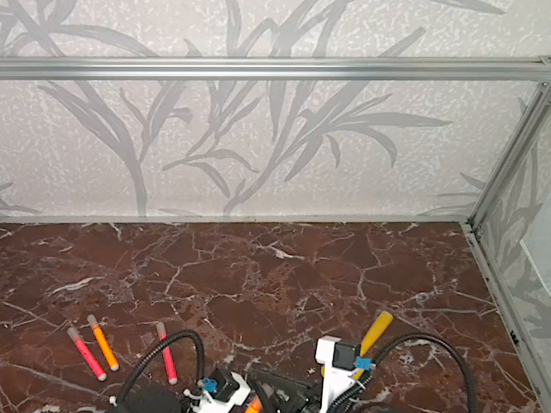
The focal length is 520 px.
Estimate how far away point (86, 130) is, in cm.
109.2
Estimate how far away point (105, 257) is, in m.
1.172
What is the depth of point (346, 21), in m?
0.928
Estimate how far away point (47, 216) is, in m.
1.272
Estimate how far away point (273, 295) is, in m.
1.099
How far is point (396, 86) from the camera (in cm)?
103.0
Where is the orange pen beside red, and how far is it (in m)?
(93, 321), 1.050 m
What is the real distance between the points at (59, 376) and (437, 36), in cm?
93.4
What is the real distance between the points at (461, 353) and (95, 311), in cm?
73.0
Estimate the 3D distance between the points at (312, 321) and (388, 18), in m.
0.577
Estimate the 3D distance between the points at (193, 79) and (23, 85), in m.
0.328
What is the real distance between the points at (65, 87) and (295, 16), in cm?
45.0
